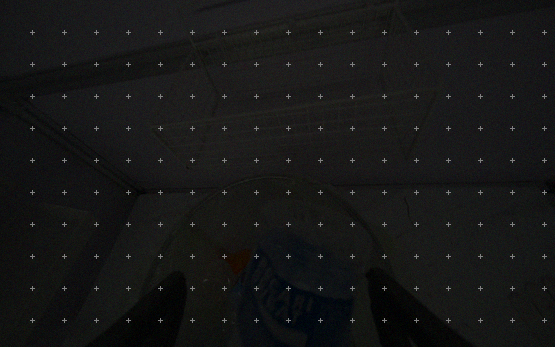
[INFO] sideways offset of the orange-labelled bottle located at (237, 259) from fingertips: 0.056 m to the left
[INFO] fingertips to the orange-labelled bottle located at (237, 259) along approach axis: 0.153 m
